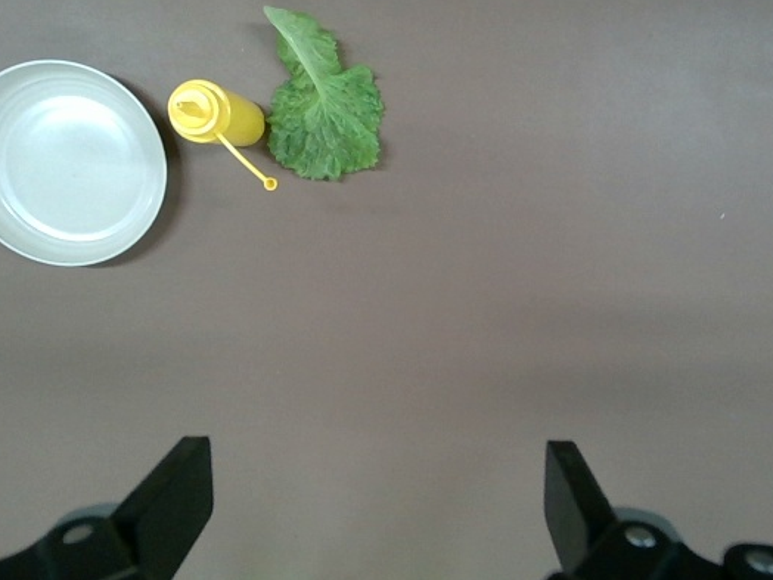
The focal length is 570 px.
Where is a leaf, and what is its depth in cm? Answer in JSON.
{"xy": [326, 111], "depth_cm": 56.0}
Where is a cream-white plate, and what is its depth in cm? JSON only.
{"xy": [61, 170], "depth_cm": 56.8}
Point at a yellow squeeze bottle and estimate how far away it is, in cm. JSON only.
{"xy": [205, 111], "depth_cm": 42.8}
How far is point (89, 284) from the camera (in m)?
0.593
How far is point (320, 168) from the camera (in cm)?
57.9
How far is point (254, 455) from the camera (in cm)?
63.4
